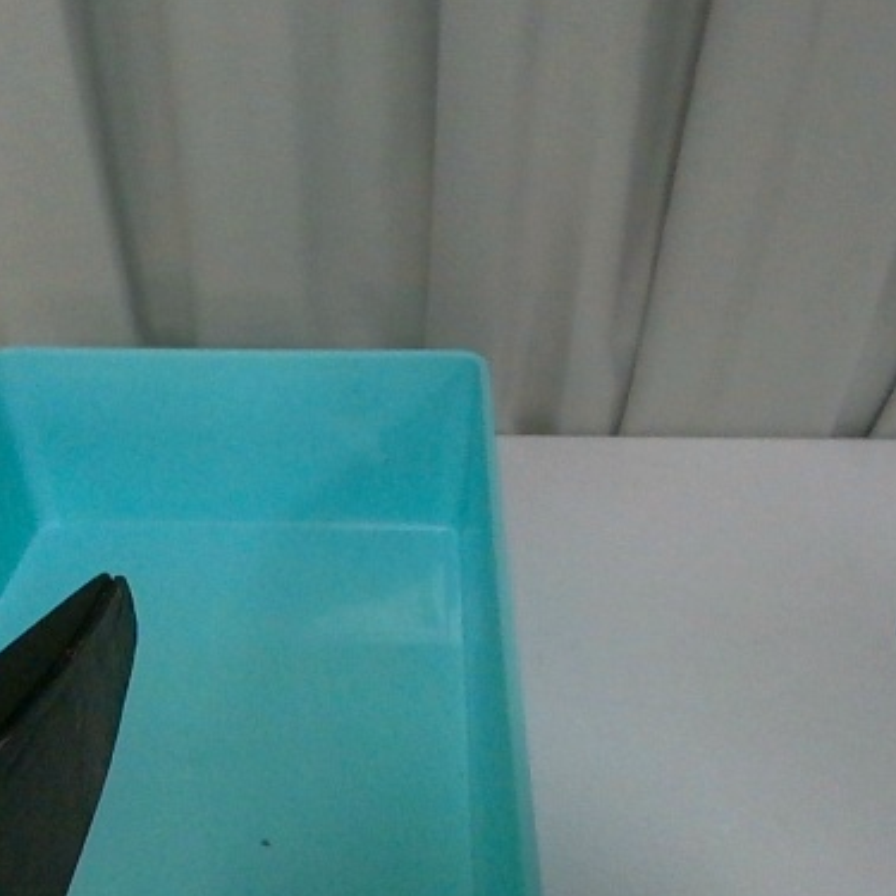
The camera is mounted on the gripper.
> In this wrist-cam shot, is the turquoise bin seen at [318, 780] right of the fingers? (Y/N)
N.
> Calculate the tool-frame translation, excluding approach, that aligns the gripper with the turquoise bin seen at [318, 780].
Left 4.7 centimetres, then down 24.9 centimetres.
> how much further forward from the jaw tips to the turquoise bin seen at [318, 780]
16.5 centimetres.
